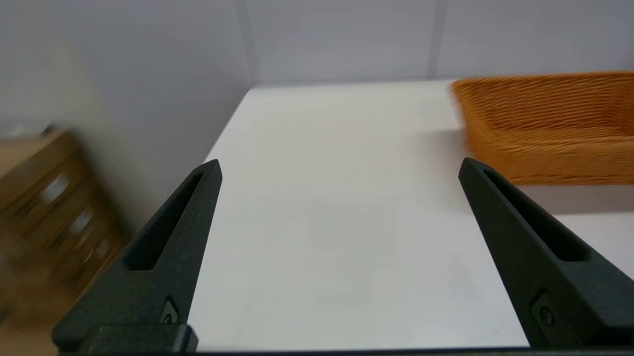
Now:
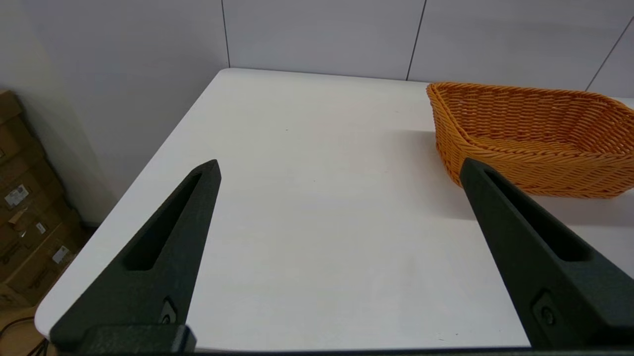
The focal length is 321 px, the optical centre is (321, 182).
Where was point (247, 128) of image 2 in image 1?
[276, 144]
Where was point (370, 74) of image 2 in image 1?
[392, 78]
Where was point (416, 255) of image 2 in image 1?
[451, 256]
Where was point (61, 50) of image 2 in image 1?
[107, 90]
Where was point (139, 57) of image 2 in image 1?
[173, 87]
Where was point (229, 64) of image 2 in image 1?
[254, 84]
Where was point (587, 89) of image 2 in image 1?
[631, 65]
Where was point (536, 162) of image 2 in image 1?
[571, 152]
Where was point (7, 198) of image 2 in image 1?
[71, 227]
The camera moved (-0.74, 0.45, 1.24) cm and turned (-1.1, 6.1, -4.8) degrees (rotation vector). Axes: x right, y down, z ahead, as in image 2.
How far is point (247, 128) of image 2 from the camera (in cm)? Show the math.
Match in image 1: (276, 144)
Lens distortion: small
Corrected for the turn = (276, 144) rotated by (1.1, -6.1, 4.8) degrees = (244, 132)
Parallax in y = 132 - 128 = 4 px, too small to triangulate
Estimated depth ~ 51.9 cm
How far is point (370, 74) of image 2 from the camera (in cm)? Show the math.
Match in image 1: (392, 78)
Lens distortion: small
Corrected for the turn = (392, 78) rotated by (1.1, -6.1, 4.8) degrees = (366, 78)
Parallax in x = 366 - 370 = -4 px, too small to triangulate
Estimated depth ~ 72.1 cm
